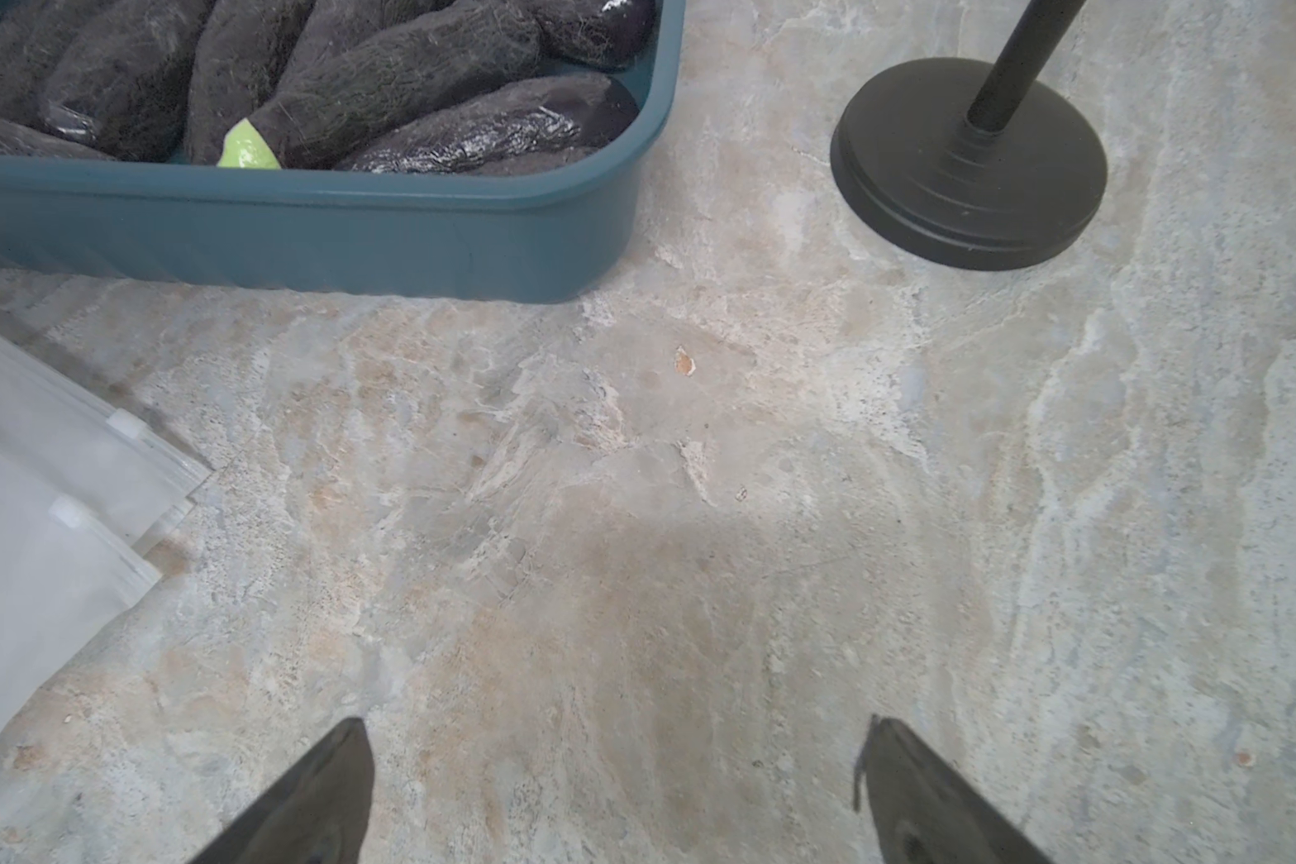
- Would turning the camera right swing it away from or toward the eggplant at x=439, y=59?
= away from
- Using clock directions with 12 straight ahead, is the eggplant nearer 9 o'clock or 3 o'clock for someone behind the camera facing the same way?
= 9 o'clock
